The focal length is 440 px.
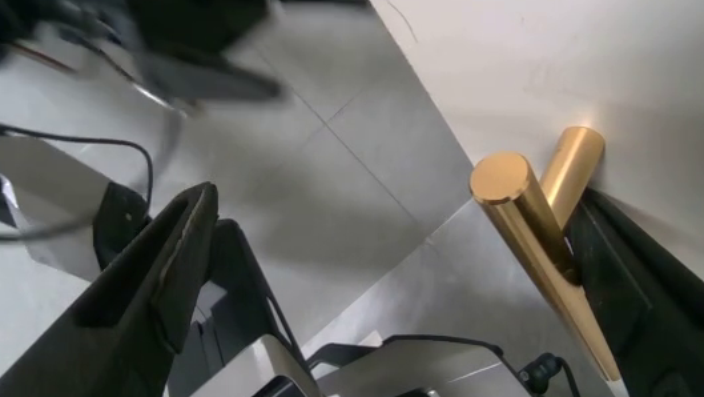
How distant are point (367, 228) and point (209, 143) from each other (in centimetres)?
33.9

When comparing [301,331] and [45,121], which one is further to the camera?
[301,331]

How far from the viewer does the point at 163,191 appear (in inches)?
25.34

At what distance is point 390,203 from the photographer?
0.800 metres

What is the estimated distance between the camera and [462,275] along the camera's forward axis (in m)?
0.869

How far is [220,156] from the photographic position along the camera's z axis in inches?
25.10

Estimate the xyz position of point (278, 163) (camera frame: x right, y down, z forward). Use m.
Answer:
(-0.112, -0.054, 0.674)

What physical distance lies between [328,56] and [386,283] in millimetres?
535

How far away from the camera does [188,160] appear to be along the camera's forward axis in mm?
625

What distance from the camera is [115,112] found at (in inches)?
21.85

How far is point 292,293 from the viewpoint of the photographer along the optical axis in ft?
2.893

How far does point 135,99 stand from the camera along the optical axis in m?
0.555

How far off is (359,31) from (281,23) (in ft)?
0.342

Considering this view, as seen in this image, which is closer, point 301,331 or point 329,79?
point 329,79

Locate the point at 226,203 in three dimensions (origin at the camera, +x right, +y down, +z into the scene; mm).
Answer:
(-198, 8, 691)

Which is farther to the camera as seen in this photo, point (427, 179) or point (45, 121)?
point (427, 179)

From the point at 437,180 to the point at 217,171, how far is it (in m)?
0.385

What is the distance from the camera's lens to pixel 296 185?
712 mm

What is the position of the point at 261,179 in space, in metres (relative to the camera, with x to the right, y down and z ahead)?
(-0.141, -0.030, 0.683)

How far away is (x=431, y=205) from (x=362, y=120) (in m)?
0.257

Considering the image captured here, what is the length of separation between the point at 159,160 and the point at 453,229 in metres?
0.571
